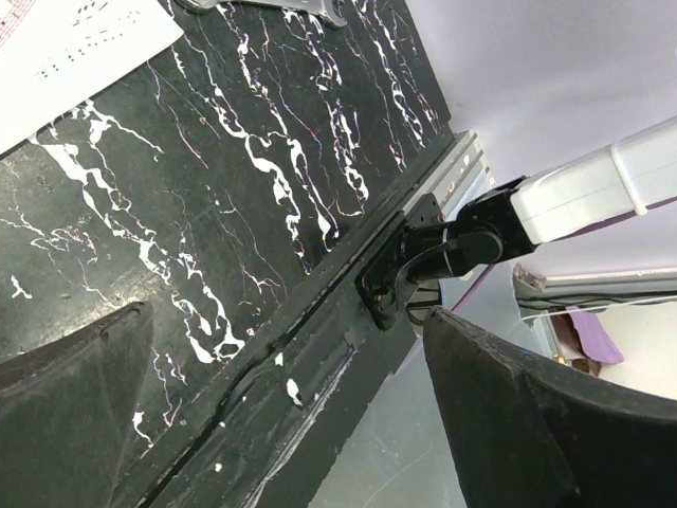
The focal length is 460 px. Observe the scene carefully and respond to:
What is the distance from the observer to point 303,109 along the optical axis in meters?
0.445

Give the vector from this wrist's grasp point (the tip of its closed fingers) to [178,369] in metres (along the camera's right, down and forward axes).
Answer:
(-0.096, 0.063, 0.164)

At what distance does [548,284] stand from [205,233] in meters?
0.649

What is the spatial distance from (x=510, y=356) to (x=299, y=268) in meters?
0.324

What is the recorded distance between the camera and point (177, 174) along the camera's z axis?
1.081 ft

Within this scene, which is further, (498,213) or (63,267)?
(498,213)

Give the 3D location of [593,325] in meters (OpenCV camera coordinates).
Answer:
(1.493, 0.420, 2.823)

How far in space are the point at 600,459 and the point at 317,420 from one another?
0.366 meters

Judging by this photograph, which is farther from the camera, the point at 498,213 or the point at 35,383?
the point at 498,213

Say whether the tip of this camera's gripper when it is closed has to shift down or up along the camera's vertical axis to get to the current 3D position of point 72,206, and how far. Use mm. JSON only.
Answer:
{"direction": "up", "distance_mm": 49}

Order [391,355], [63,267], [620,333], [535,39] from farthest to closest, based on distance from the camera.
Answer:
[620,333] → [535,39] → [391,355] → [63,267]

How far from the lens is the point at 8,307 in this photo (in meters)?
0.237

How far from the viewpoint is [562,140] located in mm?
675

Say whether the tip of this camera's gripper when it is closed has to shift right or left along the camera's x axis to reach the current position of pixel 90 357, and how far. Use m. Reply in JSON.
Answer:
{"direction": "left", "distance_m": 0.039}

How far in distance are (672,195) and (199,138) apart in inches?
14.36

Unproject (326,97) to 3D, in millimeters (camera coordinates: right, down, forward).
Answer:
(-13, -162, 476)

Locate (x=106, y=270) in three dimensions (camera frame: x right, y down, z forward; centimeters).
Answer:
(-15.0, 1.1, 28.1)

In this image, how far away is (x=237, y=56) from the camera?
1.277 feet

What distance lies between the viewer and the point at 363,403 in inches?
18.13

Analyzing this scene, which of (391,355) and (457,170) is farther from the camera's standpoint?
(457,170)

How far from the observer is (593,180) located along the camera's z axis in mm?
391

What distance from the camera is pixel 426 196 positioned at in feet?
1.959

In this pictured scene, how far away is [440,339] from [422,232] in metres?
0.391

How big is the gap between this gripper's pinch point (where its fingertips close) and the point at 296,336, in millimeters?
265

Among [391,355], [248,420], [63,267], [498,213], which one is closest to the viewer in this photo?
[63,267]

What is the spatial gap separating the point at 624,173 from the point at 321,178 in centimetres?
25.2

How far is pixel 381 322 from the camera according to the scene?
0.489 m
